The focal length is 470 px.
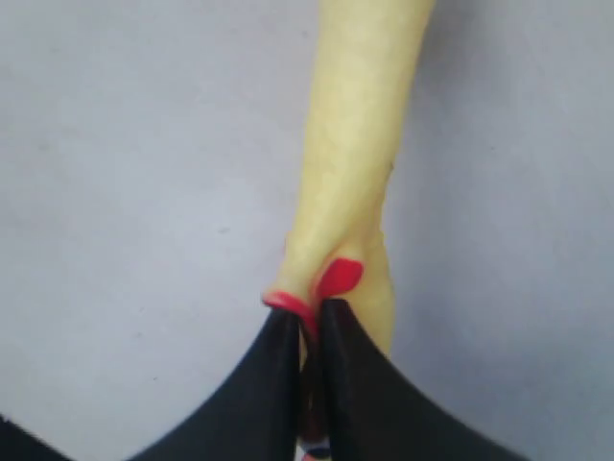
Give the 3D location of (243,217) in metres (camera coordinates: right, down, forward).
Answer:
(-0.026, 0.003, 0.199)

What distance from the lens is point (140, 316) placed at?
218 millimetres

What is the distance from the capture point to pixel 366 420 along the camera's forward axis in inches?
2.70

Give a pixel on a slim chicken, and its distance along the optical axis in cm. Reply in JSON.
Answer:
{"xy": [360, 144], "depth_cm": 10.2}

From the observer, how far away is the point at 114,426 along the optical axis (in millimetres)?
244

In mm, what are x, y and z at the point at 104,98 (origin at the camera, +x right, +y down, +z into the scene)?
(-74, -41, 175)

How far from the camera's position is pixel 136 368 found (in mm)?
230

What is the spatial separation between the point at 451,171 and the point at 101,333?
172 mm

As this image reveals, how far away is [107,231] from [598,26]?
0.205m

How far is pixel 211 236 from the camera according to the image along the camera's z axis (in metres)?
0.202

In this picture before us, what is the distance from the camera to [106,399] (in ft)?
0.775

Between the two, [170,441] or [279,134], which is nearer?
[170,441]

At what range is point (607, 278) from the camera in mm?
226

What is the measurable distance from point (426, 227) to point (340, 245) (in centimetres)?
10.6

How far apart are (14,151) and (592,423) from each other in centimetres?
31.2

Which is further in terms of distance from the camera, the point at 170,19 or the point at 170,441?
the point at 170,19

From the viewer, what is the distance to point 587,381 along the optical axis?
0.249 metres

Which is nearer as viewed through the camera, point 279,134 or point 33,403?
point 279,134
